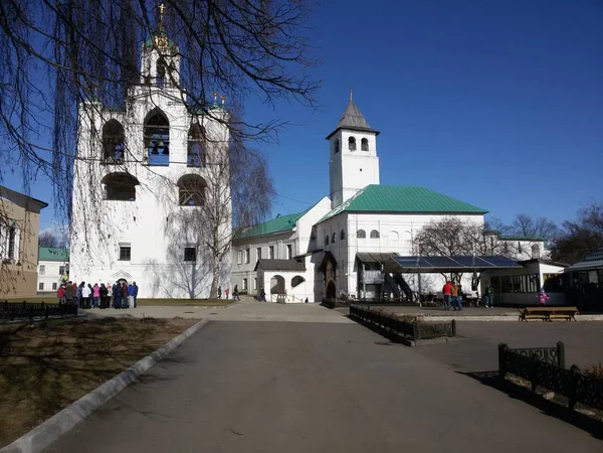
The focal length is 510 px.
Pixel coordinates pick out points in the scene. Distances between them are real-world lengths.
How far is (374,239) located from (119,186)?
4722 cm

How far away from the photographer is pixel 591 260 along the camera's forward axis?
30.2 m

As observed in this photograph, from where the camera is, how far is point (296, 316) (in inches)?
1077

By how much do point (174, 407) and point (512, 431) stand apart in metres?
4.37

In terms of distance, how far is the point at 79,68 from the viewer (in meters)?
6.30

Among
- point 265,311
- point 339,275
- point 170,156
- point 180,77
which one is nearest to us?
point 180,77

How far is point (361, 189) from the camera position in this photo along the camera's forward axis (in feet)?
210

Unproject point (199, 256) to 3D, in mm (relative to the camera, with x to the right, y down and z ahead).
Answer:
(-9267, 2693, 45969)

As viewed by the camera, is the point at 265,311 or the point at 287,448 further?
the point at 265,311

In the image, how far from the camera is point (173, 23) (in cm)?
643

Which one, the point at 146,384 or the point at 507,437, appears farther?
the point at 146,384

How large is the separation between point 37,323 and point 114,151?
1335cm

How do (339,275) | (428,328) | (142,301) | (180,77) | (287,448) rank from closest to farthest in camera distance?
(287,448)
(180,77)
(428,328)
(142,301)
(339,275)

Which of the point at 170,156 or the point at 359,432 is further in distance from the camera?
the point at 170,156

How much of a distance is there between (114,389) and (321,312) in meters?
25.1

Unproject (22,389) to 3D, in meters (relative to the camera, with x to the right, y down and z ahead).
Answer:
(-4.00, 2.33, 7.25)

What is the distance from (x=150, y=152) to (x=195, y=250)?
3936cm

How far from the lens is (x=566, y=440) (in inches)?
222

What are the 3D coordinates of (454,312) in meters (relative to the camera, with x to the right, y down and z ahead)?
(8.15, 4.57, 26.91)

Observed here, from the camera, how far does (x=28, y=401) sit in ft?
21.6

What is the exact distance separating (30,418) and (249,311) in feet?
83.1

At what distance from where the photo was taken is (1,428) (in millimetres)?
5398

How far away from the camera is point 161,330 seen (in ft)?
53.8
